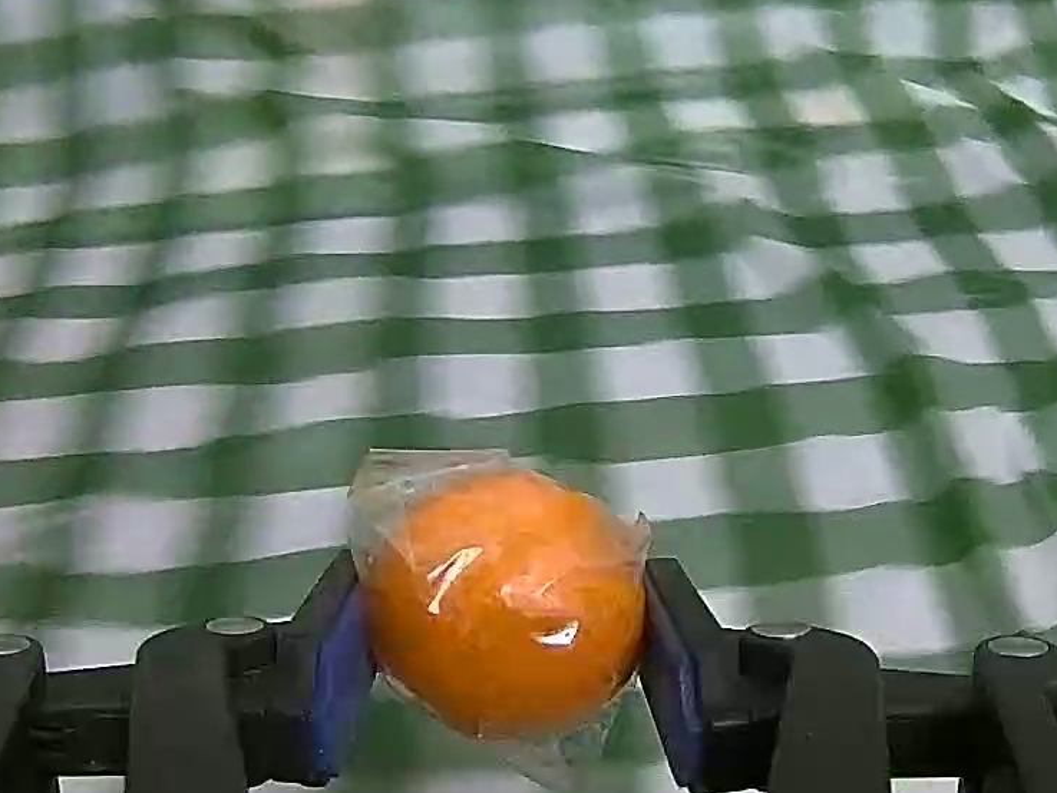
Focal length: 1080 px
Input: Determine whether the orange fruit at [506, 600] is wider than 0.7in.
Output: yep
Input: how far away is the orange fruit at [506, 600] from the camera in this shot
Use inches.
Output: ~4.7in
